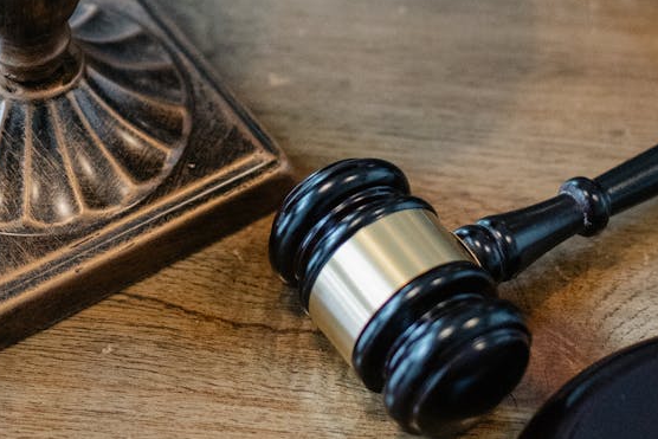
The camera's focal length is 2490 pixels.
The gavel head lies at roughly 528 mm from the camera.
